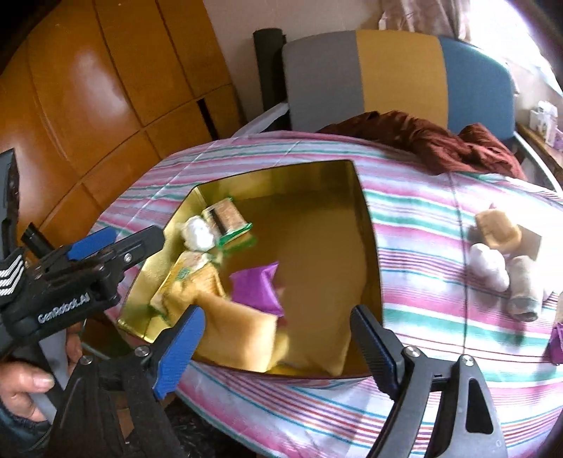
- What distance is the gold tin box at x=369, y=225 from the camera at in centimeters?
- approx. 20 cm
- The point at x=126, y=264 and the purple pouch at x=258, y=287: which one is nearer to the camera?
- the point at x=126, y=264
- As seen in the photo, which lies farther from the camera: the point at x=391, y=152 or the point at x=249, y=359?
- the point at x=391, y=152
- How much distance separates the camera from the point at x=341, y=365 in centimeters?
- approx. 17 cm
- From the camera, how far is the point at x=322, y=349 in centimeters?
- approx. 18 cm
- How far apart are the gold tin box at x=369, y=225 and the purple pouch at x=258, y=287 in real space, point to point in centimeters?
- approx. 12 cm
